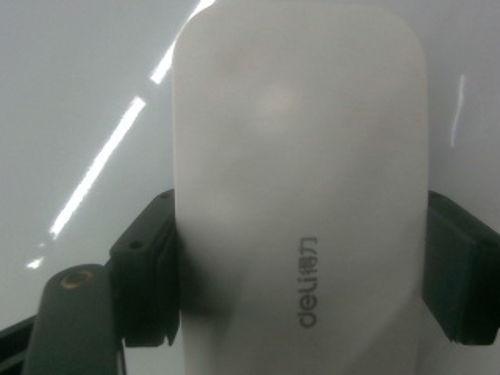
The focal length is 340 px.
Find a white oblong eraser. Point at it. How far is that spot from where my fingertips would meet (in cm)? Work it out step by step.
Where the fingertips would meet: at (293, 210), depth: about 11.4 cm
White oblong eraser: at (300, 194), depth: about 7.8 cm
Ahead = object depth - fingertip depth = 7.8 - 11.4 = -3.6 cm
Right of the fingertips: about -0.1 cm
Down from the fingertips: about -0.6 cm
Distance = sqrt(ahead^2 + right^2 + down^2) = sqrt((-3.6)^2 + (-0.1)^2 + (-0.6)^2) = 3.7 cm
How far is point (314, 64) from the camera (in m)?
0.076
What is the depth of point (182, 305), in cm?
8.1
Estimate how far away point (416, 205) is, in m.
0.079
